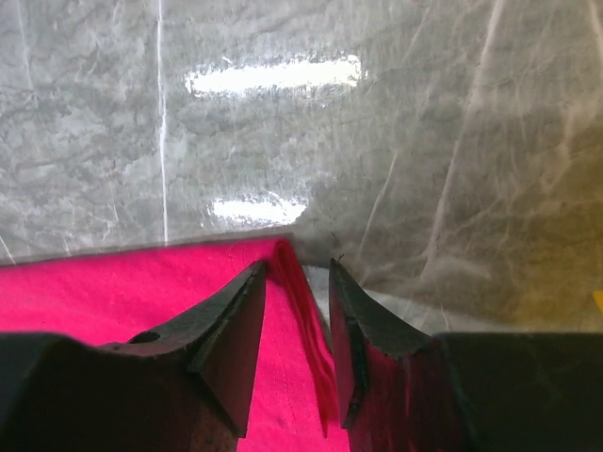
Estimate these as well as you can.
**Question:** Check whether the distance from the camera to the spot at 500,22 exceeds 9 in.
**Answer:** no

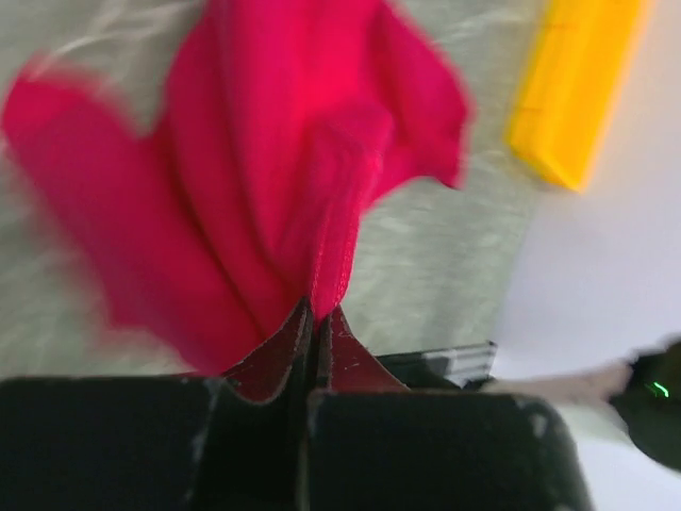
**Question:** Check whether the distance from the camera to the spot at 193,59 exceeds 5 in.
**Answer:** yes

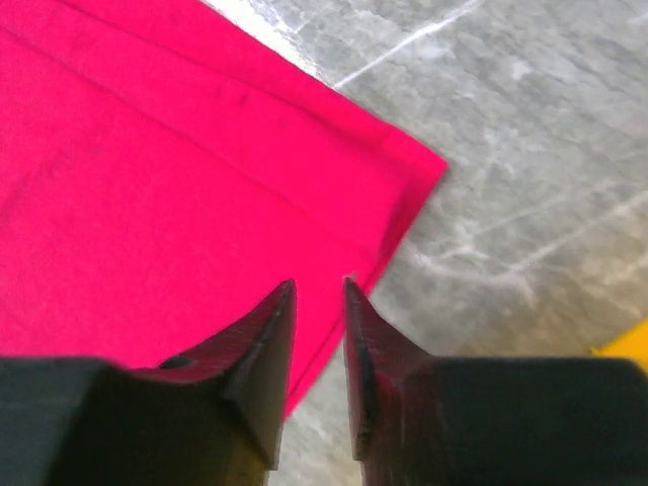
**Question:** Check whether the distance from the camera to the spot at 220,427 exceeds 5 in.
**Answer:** no

